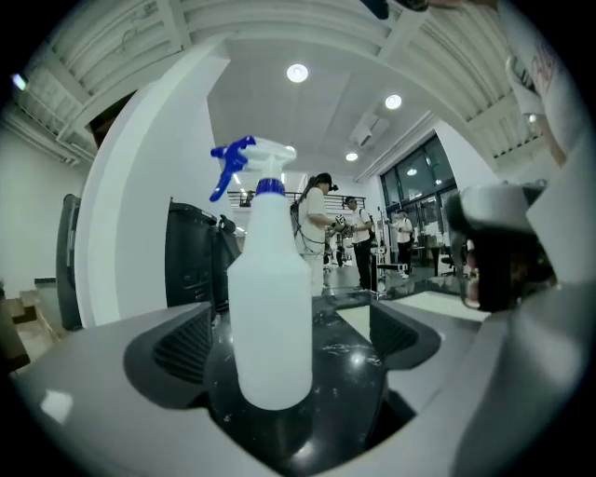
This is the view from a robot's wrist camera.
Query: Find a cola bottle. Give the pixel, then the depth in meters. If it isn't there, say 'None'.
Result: None
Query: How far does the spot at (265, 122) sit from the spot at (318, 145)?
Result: 2.15 meters.
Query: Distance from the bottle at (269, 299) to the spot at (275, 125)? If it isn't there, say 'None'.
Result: 5.51 meters.
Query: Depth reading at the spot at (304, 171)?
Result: 6.22 meters.
